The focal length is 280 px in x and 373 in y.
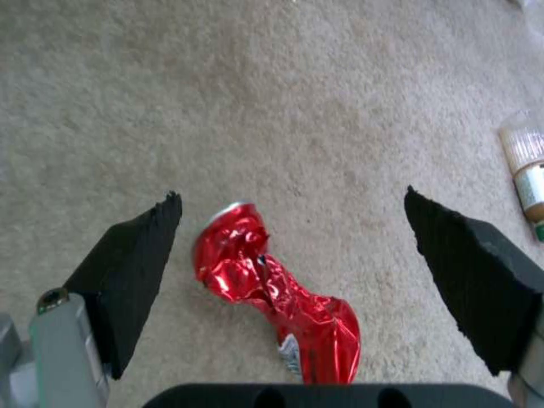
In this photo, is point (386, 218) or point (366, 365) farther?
point (386, 218)

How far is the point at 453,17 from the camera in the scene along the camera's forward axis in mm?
556

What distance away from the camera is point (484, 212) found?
1.311 feet

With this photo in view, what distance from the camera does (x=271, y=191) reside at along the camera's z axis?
10.27 inches

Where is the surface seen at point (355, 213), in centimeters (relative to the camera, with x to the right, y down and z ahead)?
(8.7, 0.8, 29.9)

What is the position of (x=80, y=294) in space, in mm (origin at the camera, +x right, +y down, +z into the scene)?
(-47, 17, 66)

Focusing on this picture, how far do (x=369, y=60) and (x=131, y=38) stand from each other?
1.006 ft

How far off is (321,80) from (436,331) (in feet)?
0.810

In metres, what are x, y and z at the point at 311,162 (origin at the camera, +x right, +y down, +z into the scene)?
(0.039, -0.033, 0.293)

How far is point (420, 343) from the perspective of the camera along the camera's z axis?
275mm

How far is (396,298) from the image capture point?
28.2cm

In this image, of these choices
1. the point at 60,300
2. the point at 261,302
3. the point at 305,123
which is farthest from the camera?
the point at 305,123

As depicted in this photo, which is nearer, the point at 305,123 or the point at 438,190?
the point at 305,123

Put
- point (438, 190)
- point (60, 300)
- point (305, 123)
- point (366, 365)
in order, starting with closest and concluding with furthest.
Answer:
1. point (60, 300)
2. point (366, 365)
3. point (305, 123)
4. point (438, 190)

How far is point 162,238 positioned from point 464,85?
0.571 m

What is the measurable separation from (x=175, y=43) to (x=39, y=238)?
0.167 m

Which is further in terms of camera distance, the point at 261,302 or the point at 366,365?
the point at 366,365

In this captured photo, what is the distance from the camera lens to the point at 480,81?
1.714ft

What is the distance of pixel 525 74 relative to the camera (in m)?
0.634

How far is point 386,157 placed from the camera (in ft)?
1.156

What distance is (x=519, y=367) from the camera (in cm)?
7.5

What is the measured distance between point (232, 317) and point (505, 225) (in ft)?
1.405

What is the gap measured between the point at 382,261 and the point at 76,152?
283 mm
